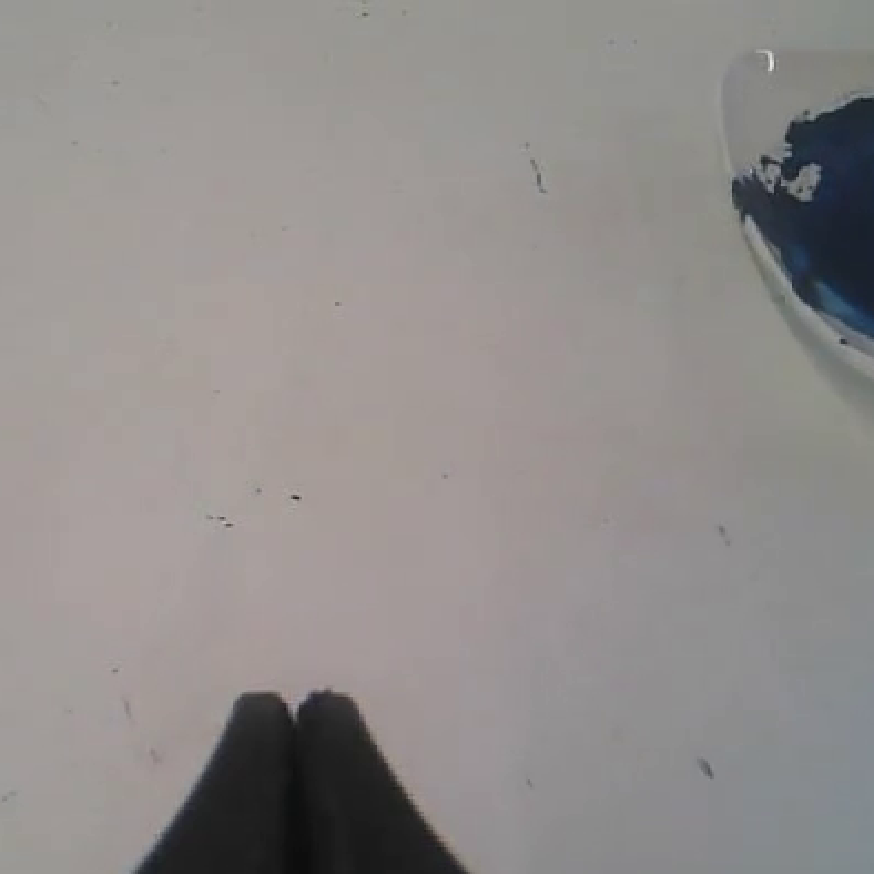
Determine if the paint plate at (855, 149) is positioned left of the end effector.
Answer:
no
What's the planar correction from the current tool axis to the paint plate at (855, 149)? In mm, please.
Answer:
213mm right; 44mm up
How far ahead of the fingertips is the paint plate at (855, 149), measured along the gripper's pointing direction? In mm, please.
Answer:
approximately 328mm
